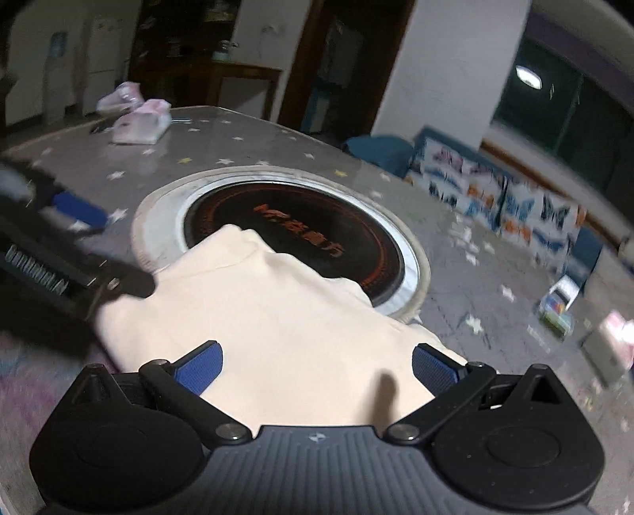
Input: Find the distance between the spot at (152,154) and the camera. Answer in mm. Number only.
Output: 372
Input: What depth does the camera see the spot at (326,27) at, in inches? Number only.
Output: 75.9
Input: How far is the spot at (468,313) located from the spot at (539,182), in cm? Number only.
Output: 225.7
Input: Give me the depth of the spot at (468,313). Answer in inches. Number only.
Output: 10.6
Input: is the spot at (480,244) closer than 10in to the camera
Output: no
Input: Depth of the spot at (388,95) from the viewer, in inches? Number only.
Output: 72.6
